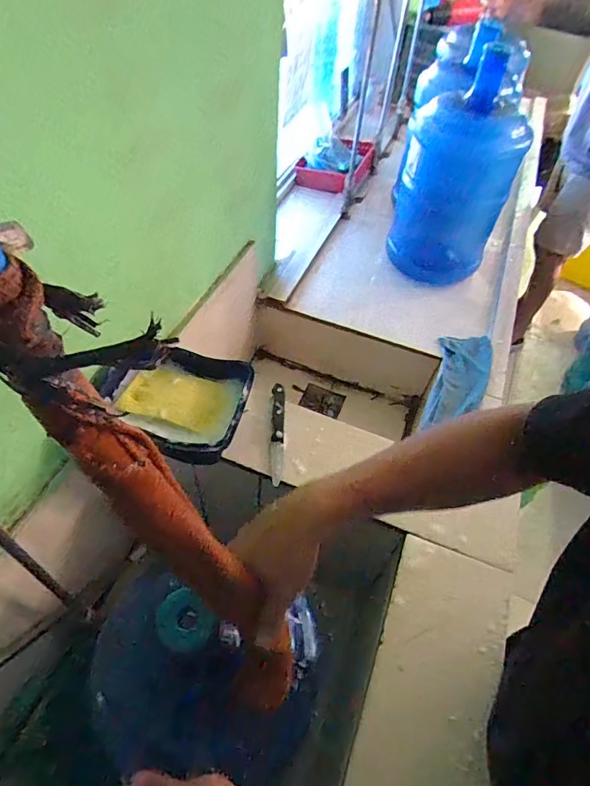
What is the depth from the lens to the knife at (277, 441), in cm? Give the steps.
Opposite edges: (278, 383), (275, 487)
Actual size across the line of sight ≈ 15.6 cm
Size in the image = √((278 - 275)² + (487 - 383)²) = 104 px
Focal length ≈ 460 px
Distance from the camera = focal length · actual size / size in the image = 460 · 15.6 / 104 = 69.0 cm
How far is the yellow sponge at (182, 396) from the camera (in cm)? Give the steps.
Opposite edges: (125, 386), (232, 418)
Actual size across the line of sight ≈ 15.9 cm
Size in the image = √((232 - 125)² + (418 - 386)²) = 112 px
Distance from the camera = focal length · actual size / size in the image = 460 · 15.9 / 112 = 65.3 cm
